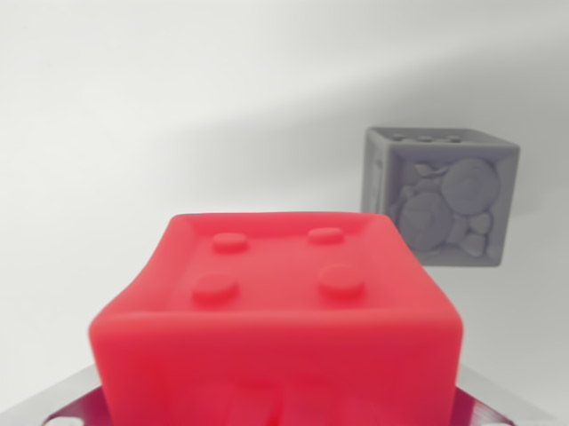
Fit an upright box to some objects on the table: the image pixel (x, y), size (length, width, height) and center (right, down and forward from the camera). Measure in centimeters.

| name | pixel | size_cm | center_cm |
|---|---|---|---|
| gray cube block | [448, 193] | [5.5, 5.5, 5.3] | [6.7, -1.1, 21.2] |

